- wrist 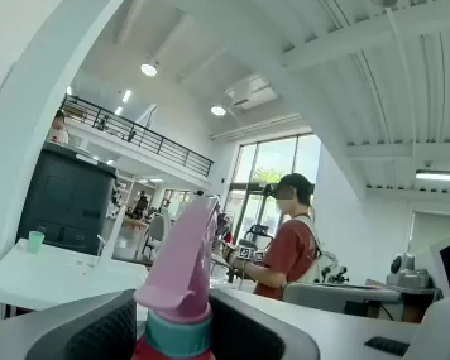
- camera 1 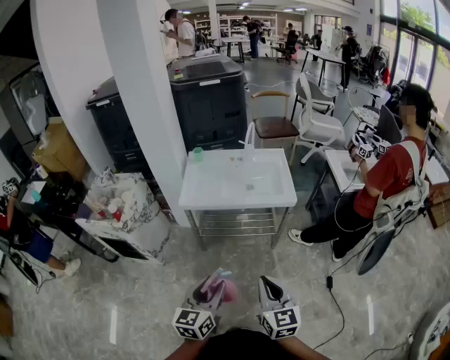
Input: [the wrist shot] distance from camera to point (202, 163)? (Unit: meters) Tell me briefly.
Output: About 7.82 m from the camera.
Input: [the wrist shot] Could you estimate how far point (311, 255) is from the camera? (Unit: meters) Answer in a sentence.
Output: The camera is 1.02 m from point (311, 255).
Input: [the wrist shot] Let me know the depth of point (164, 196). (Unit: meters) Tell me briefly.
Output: About 7.56 m from the camera.
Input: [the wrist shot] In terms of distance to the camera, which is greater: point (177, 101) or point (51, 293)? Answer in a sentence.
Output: Point (177, 101) sits farther back.
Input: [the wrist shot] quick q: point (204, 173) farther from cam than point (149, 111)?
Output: Yes.
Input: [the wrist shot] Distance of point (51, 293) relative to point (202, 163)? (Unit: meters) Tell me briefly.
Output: approx 7.54 m
